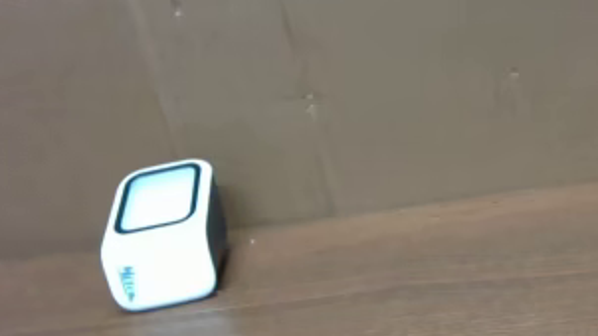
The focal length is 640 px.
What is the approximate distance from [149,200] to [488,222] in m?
0.299

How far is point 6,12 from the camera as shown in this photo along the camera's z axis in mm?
672

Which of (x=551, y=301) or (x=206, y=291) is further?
(x=206, y=291)

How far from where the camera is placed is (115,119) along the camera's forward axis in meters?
0.683

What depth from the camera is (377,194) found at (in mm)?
640

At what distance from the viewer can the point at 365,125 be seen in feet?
2.030

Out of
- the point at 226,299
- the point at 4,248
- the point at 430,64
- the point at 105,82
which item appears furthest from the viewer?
the point at 4,248

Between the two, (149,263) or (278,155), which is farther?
(278,155)

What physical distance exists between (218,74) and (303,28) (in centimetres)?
9.5

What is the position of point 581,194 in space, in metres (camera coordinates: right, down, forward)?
(0.258, 0.024, 0.557)

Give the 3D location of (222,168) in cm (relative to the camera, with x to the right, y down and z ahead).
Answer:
(-7.4, 0.2, 67.3)

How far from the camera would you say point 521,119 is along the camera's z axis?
1.898 ft

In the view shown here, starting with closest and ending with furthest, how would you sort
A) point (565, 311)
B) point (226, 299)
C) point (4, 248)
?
point (565, 311) < point (226, 299) < point (4, 248)

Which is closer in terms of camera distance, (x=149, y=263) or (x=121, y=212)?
(x=149, y=263)

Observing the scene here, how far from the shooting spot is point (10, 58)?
2.260ft

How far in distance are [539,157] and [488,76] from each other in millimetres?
92

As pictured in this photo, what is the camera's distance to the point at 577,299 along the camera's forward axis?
1.344 feet

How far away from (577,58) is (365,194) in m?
0.238

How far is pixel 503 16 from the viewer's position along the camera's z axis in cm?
55.4

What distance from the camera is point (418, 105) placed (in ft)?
1.967

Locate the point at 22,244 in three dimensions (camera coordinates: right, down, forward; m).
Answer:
(-0.304, 0.088, 0.769)

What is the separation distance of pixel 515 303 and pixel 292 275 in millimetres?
200

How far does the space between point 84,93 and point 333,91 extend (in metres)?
0.251
